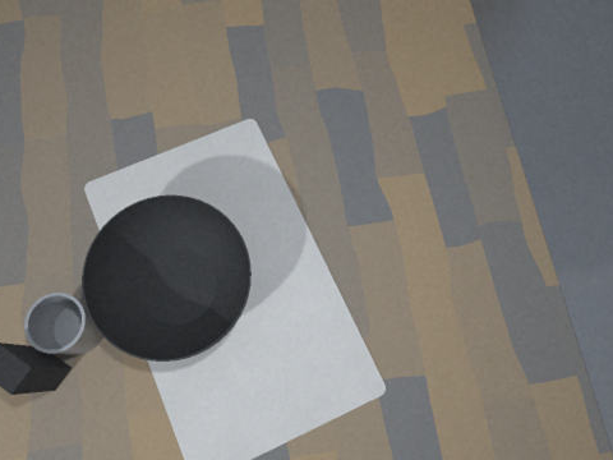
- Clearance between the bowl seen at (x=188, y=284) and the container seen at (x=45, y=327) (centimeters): 0.5 cm
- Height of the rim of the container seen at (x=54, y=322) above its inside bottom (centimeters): 6.7 cm
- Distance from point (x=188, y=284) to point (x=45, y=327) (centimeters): 17.0 cm
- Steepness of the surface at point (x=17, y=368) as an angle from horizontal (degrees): 1 degree
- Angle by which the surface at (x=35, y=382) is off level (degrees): 90 degrees
